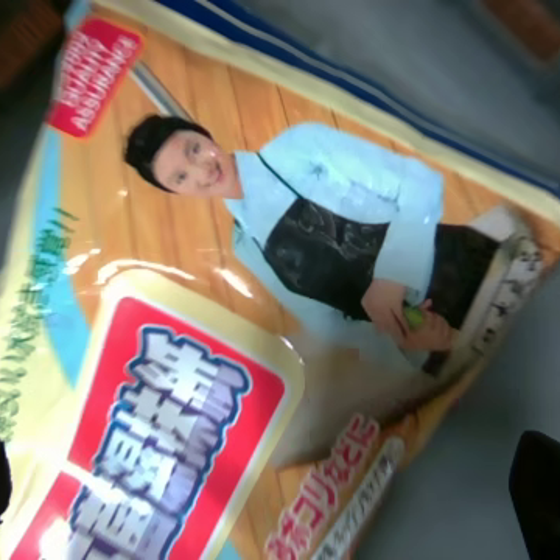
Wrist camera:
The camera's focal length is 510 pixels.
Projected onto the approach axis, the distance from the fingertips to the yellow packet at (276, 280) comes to 1.7 in.
